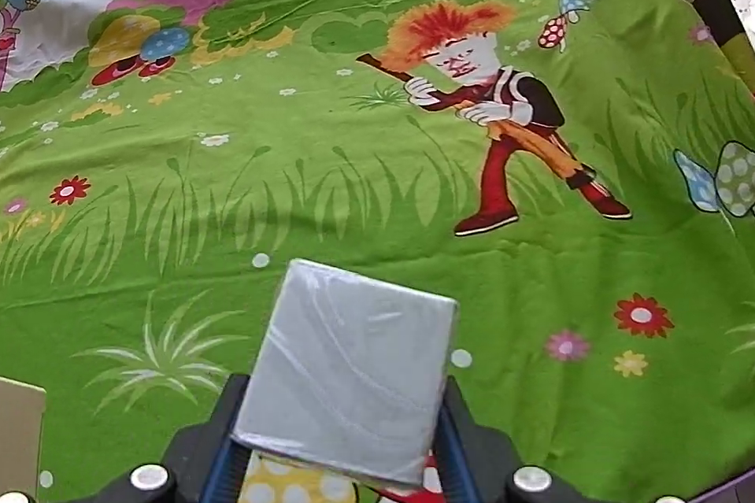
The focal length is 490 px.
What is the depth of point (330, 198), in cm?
29.9
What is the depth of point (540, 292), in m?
0.24
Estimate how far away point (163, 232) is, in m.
0.30
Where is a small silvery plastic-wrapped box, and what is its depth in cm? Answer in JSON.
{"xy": [346, 382], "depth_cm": 9.8}
